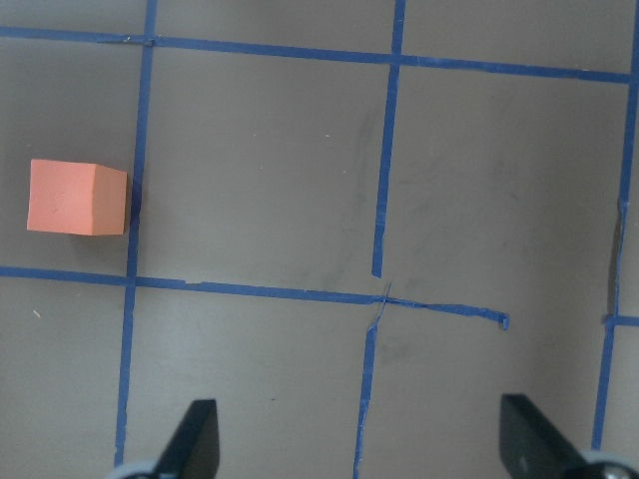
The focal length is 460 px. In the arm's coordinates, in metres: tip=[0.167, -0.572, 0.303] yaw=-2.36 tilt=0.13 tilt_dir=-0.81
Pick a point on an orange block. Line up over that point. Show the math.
Orange block: at (78, 199)
Where the gripper would land: (336, 305)
Gap right in the image ~ -0.221 m
Gap up in the image ~ 0.105 m
Image right, in the arm's axes = (cos(yaw), sin(yaw)) = (cos(-2.36), sin(-2.36)) = (-0.710, -0.704)
Image up, in the arm's axes = (-sin(yaw), cos(yaw)) = (0.704, -0.710)
Move = gap right * image right + gap up * image up = -0.221 * (-0.710, -0.704) + 0.105 * (0.704, -0.710) = (0.231, 0.081) m
Goal = tip + move = (0.167, -0.572) + (0.231, 0.081) = (0.398, -0.491) m
Distance to move = sqrt(0.231**2 + 0.081**2) = 0.245 m
Lined up before the move (within 0.02 m)? 0.245 >= 0.02, so no
